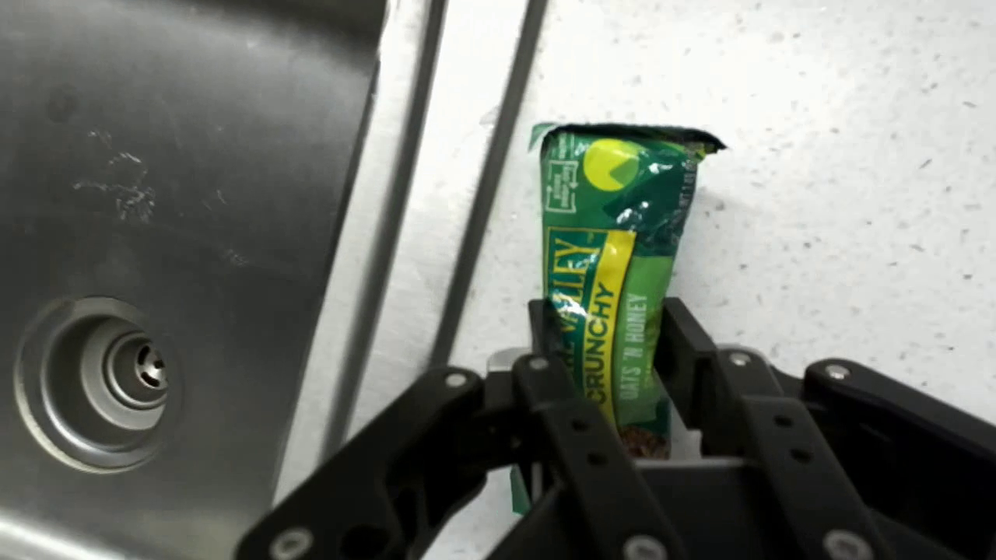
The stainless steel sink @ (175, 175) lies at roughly 13.5 in from the camera.
